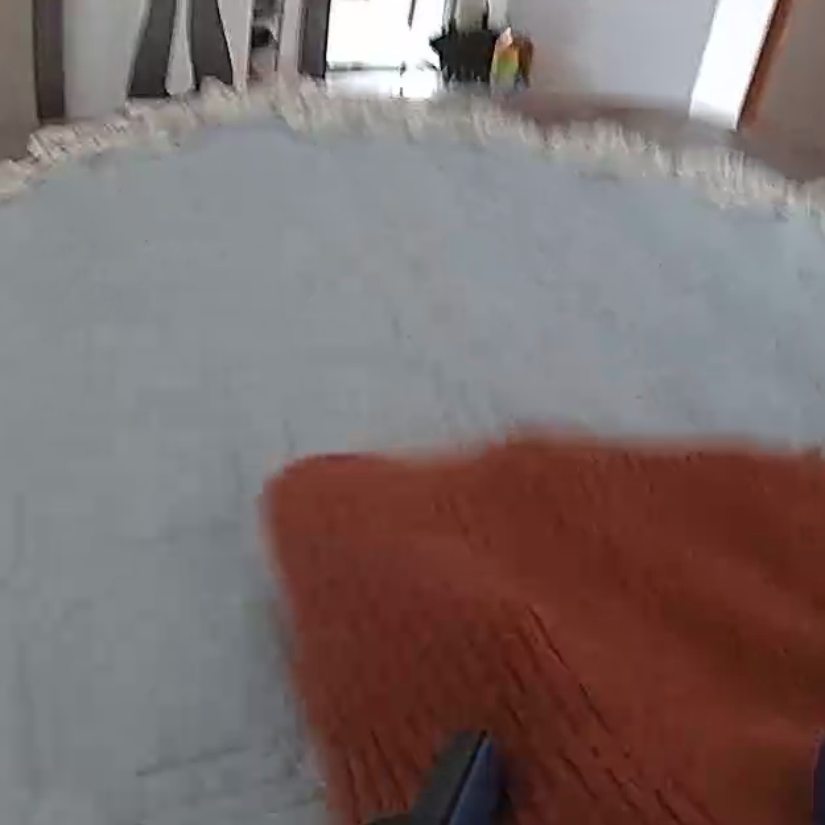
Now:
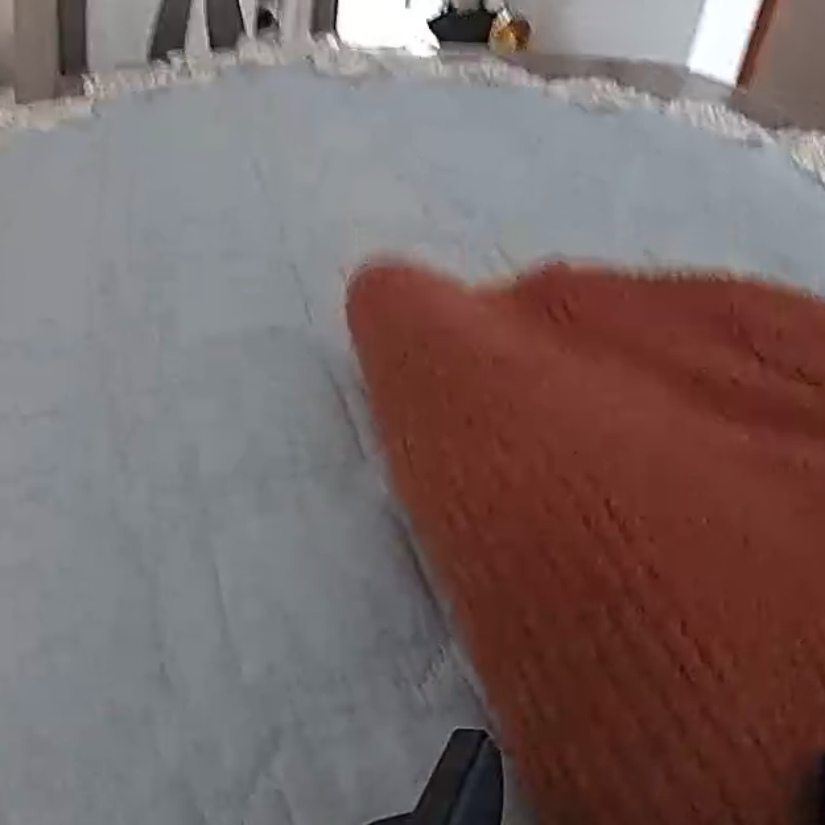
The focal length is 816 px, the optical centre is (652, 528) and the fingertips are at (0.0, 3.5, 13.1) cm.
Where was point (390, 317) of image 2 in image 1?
[315, 530]
